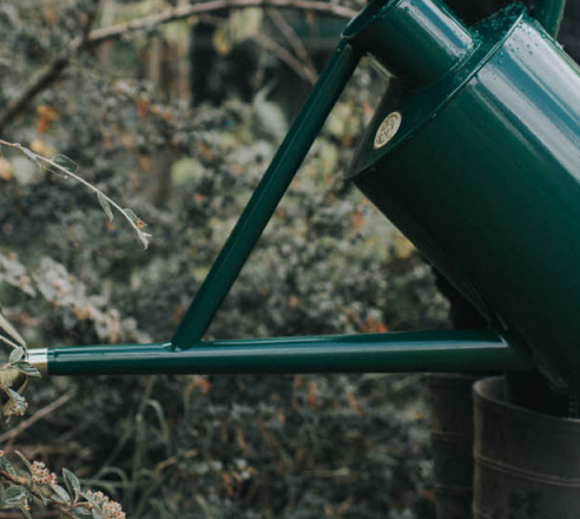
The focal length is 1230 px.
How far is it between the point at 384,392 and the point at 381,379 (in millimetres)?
28

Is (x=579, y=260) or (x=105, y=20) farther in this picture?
(x=105, y=20)

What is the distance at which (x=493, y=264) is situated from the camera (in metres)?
1.15

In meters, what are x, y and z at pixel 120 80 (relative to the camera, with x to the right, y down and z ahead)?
(-0.29, -0.31, 2.09)

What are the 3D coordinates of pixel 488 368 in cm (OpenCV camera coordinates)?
(19, 11, 123)

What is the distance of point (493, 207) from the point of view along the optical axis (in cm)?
113

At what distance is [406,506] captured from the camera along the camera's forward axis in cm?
217

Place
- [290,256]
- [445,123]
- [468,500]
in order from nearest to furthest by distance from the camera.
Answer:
[445,123] < [468,500] < [290,256]

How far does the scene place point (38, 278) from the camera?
63.4 inches

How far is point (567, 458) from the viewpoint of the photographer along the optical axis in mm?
1381

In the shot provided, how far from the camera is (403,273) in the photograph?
2283 mm

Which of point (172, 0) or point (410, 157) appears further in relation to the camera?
point (172, 0)

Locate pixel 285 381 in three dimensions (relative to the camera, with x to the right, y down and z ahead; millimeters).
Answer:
(-8, 197, 2033)

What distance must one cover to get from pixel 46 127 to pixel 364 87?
574 millimetres

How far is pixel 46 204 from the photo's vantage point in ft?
7.16

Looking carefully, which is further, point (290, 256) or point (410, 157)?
point (290, 256)

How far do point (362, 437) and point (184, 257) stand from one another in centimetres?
43

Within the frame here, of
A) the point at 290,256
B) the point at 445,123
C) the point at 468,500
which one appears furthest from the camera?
the point at 290,256

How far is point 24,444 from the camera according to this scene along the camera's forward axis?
194 centimetres

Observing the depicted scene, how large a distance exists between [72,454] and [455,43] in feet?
3.63

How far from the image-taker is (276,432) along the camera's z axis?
81.1 inches

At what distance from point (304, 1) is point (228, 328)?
565 millimetres

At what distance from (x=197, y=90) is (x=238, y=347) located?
231cm
